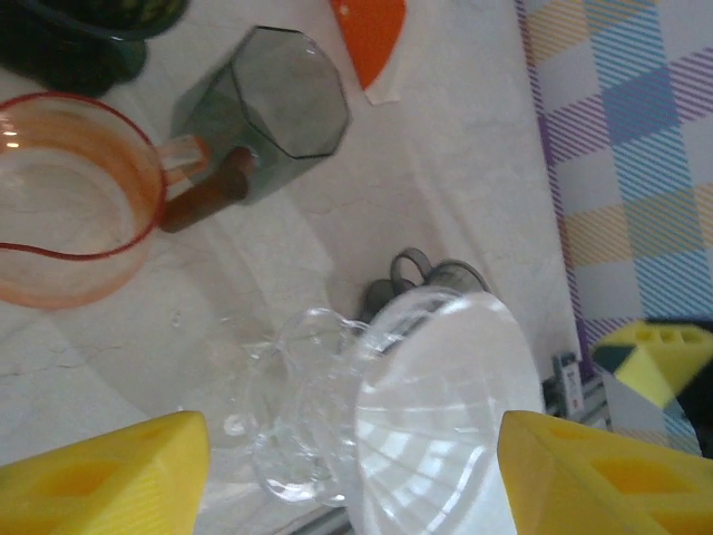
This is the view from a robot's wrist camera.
| distance from fingertips to the brown handle at [226, 186] (centimeters) | 16.5 |
